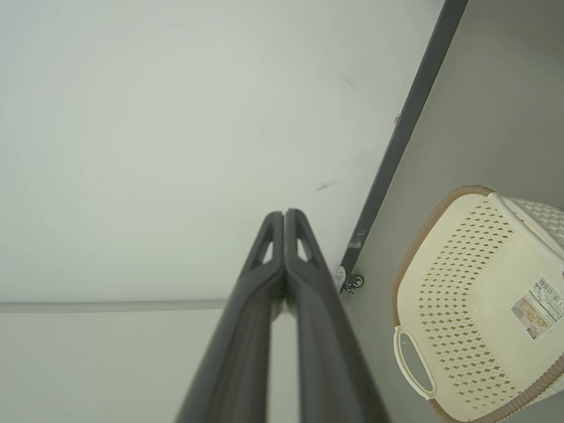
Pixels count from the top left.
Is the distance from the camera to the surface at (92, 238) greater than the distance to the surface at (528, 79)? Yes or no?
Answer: Yes
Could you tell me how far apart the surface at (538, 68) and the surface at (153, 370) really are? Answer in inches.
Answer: 39.6 inches
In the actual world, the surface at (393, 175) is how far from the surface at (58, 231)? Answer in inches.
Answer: 33.0 inches
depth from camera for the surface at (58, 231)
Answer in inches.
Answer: 30.1 inches
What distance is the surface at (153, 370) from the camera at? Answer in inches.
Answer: 33.0 inches
